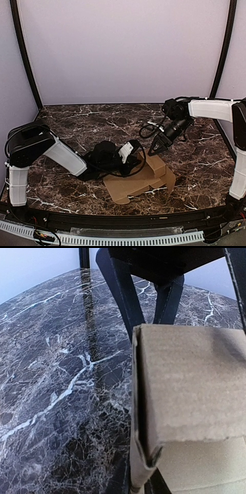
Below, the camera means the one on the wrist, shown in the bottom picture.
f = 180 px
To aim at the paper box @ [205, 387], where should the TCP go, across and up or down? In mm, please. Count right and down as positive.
19, -62

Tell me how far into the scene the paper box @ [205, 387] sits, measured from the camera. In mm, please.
50

